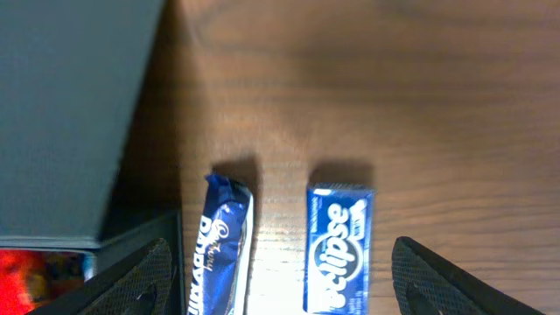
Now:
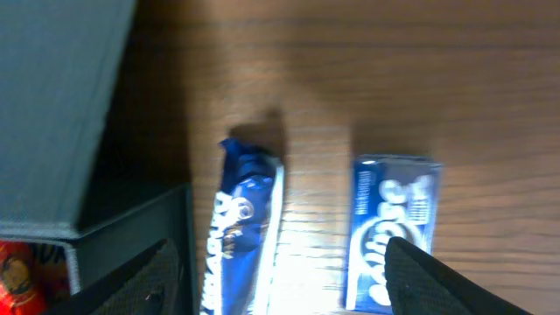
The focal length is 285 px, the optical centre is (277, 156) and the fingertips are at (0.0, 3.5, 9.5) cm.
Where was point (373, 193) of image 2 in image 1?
[321, 215]
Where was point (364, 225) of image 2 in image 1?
[316, 241]
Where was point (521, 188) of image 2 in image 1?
[441, 209]
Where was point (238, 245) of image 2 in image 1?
[218, 259]
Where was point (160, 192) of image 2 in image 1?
[156, 216]
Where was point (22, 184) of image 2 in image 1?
[57, 208]
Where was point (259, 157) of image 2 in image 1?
[234, 188]
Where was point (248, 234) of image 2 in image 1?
[226, 250]
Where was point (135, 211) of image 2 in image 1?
[137, 230]
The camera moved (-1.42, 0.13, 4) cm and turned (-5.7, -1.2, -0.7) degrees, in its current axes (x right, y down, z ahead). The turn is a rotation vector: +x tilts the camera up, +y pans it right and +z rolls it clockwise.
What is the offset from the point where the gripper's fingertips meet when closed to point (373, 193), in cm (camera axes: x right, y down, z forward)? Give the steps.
Match in image 1: (321, 215)
Lens distortion: small
With the camera's turn undone = (321, 215) rotated by (5.7, 1.2, 0.7) degrees = (326, 187)
Disparity in x = 326 - 373 = -47 px
Pixels from centre = 326 - 277 = 49 px
Depth = (focal length * move right - pixels from centre * move ahead) / disparity = (285 * (-1.42) - 49 * 4) / (-47) = (-404.7 - 196) / (-47) = -600.7 / (-47) = 12.8 cm
Right of the camera = (x - centre x) * depth / focal length = (373 - 277) * 12.8 / 285 = 4.3 cm
Down from the camera = (y - centre y) * depth / focal length = (193 - 156) * 12.8 / 285 = 1.7 cm
From the fingertips = (right, down, depth) - fingertips = (4.3, 1.7, 12.8) - (0.0, 3.5, 9.5) = (4.3, -1.8, 3.3) cm
Between the fingers? no
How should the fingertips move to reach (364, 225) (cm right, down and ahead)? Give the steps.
Match in image 1: (316, 241)
Lens distortion: small
With the camera's turn undone = (316, 241) rotated by (5.7, 1.2, 0.7) degrees = (320, 212)
Disparity in x = 320 - 364 = -44 px
Pixels from centre = 320 - 277 = 43 px
Depth = (focal length * move right - pixels from centre * move ahead) / disparity = (285 * (-1.42) - 43 * 4) / (-44) = (-404.7 - 172) / (-44) = -576.7 / (-44) = 13.1 cm
Right of the camera = (x - centre x) * depth / focal length = (364 - 277) * 13.1 / 285 = 4.0 cm
Down from the camera = (y - centre y) * depth / focal length = (225 - 156) * 13.1 / 285 = 3.2 cm
From the fingertips = (right, down, depth) - fingertips = (4.0, 3.2, 13.1) - (0.0, 3.5, 9.5) = (4.0, -0.3, 3.6) cm
Between the fingers? no
